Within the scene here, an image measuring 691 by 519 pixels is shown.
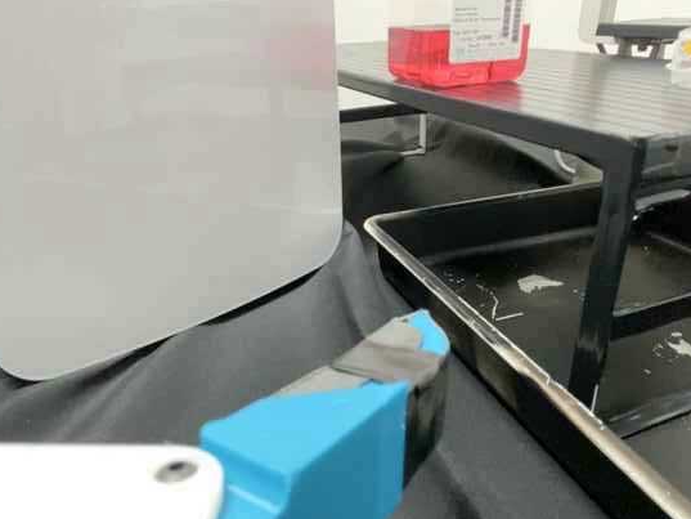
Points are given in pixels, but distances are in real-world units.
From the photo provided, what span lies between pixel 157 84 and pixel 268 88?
0.261 feet

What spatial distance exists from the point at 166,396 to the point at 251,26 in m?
0.234

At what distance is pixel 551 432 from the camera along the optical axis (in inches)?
10.76

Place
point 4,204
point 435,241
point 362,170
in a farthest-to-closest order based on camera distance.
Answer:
1. point 362,170
2. point 435,241
3. point 4,204

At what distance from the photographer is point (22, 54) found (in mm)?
287

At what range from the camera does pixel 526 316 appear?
1.338ft

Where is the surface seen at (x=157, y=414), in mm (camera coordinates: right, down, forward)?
(-103, 85, 315)

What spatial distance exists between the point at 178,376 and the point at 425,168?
52.7 cm

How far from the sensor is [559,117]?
10.27 inches

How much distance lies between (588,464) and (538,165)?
522 mm

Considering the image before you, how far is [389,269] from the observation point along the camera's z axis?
0.439 m

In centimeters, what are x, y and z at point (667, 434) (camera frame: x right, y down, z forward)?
(16.3, 8.9, 29.3)

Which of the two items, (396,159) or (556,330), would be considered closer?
(556,330)

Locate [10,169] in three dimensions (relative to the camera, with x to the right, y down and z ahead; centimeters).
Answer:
(-17.1, -4.6, 29.8)

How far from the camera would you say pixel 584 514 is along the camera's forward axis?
25.0cm

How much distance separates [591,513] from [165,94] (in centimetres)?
31.1

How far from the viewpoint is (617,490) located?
23.6 cm

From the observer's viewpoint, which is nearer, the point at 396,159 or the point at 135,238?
the point at 135,238

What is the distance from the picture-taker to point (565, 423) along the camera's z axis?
0.261 meters

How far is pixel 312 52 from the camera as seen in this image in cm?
41.0

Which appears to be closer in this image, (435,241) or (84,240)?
(84,240)

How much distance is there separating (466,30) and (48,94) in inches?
9.25

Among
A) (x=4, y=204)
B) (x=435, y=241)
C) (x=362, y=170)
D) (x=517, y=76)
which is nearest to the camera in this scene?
(x=4, y=204)
